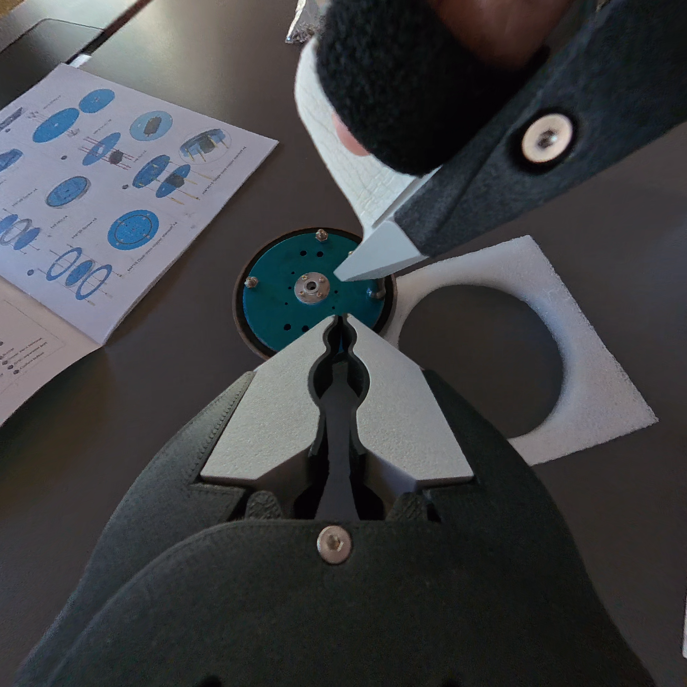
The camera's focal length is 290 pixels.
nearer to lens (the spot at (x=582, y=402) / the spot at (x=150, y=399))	The spot at (x=582, y=402)
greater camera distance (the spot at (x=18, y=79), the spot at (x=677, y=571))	The spot at (x=18, y=79)
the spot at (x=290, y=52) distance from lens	29 cm
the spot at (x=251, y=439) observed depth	7 cm
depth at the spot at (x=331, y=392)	17 cm
